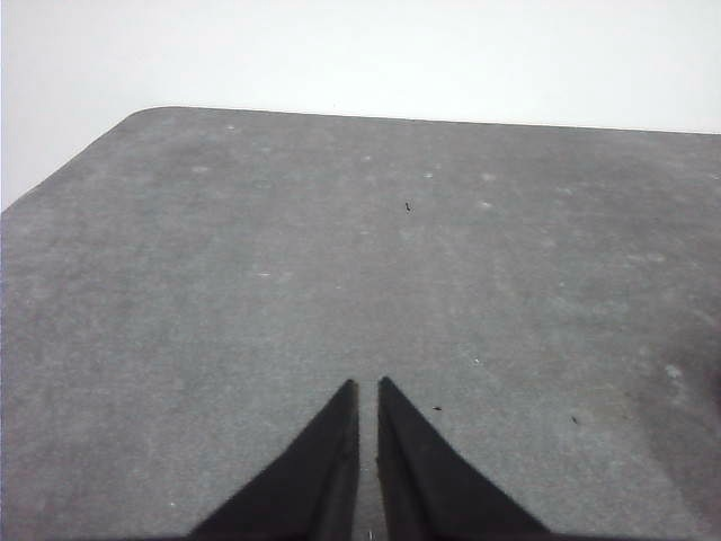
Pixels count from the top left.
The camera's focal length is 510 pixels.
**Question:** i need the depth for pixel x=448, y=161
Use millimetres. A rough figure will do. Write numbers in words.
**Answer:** Five hundred ninety-one millimetres

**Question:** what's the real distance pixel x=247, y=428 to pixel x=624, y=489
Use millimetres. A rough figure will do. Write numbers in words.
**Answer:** One hundred eighty-three millimetres

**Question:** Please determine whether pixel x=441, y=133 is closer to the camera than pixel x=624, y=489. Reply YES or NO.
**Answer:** NO

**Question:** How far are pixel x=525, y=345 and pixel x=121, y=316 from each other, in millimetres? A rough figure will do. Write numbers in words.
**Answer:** Two hundred fifty-seven millimetres

